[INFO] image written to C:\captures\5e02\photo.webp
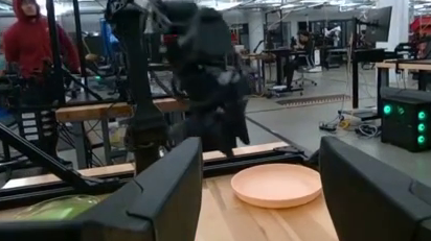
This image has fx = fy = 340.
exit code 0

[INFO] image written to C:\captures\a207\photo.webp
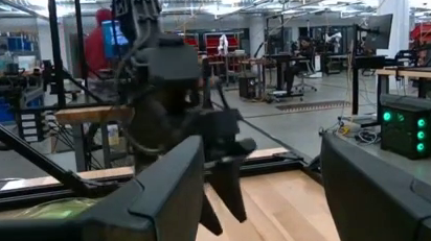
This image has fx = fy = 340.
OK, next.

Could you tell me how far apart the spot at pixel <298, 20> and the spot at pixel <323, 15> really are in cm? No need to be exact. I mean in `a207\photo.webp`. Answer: 43
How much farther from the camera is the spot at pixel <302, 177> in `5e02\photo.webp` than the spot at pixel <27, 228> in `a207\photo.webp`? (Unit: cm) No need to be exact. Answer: 71
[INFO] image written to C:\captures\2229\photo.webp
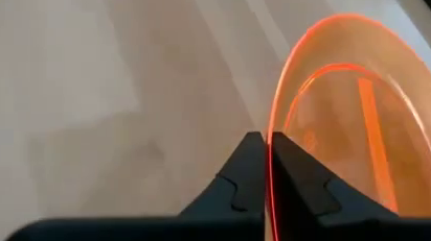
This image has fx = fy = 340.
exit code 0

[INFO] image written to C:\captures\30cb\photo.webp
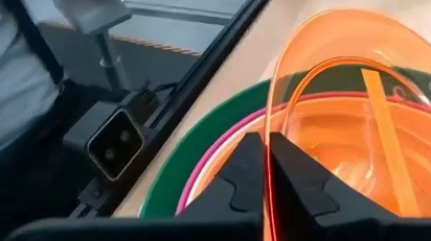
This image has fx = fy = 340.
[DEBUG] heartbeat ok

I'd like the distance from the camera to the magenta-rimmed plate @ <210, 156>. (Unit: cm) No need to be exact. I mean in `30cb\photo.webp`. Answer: 23
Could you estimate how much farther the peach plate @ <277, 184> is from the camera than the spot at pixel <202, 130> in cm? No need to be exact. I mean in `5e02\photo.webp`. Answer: 20
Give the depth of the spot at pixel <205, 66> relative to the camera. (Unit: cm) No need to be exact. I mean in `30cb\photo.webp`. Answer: 35
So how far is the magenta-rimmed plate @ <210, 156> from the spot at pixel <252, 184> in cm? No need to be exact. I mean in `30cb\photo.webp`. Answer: 16
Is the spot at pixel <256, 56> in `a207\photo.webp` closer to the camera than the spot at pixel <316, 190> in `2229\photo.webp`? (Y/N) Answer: N
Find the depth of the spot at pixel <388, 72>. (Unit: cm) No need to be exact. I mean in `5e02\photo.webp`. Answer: 361
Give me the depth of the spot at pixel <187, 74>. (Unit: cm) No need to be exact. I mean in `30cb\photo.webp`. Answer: 34
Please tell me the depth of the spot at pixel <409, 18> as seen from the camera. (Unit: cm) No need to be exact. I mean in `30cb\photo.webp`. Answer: 34
